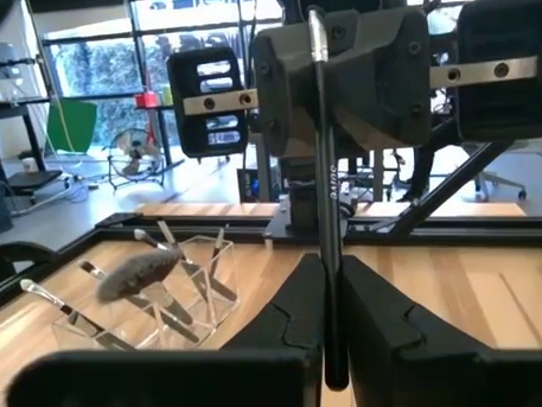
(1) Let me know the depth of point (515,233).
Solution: ~0.531 m
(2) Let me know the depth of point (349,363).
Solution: ~0.091 m
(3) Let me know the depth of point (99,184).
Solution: ~4.384 m
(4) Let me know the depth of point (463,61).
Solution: ~0.172 m
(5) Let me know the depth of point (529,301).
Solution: ~0.409 m
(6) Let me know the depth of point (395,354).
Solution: ~0.059 m
